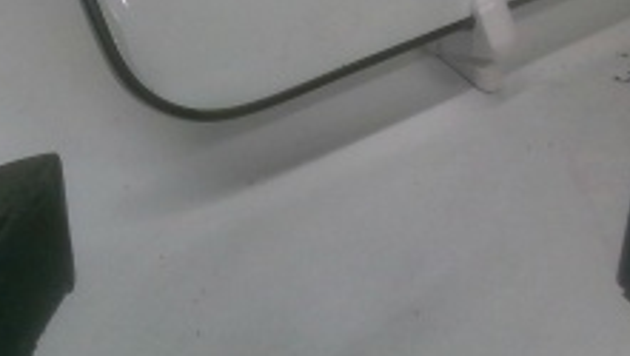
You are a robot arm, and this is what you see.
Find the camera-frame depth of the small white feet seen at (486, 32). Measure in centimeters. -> ~20.8 centimeters
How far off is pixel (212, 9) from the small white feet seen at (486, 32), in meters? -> ~0.094 meters
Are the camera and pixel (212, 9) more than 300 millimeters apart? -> no
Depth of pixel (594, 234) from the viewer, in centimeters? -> ~18.8 centimeters
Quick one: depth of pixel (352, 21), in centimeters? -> ~19.1 centimeters
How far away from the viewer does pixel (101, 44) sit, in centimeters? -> ~16.1 centimeters
